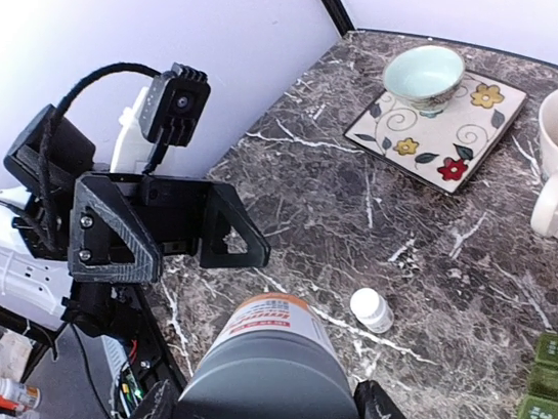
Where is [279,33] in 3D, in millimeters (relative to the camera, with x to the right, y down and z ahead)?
(3, -383, 700)

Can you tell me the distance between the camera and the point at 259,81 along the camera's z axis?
72.2cm

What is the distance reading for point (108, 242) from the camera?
195 mm

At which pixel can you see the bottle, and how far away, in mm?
[270, 370], 78 mm

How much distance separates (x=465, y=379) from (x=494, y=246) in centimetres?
14.5

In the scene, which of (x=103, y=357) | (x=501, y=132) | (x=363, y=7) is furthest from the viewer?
(x=363, y=7)

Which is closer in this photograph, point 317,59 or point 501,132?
point 501,132

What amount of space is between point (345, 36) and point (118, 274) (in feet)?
2.419

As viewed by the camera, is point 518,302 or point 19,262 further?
point 19,262

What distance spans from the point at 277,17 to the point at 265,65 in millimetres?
110

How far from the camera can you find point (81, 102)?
0.534m

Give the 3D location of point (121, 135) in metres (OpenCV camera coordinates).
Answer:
(-0.111, -0.053, 0.227)

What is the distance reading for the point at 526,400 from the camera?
0.215m

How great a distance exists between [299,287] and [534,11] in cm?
54.2

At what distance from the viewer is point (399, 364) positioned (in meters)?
0.319

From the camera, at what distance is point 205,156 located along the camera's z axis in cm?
72.0

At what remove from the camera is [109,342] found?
1.818 ft

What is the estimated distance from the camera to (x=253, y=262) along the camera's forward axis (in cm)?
22.6
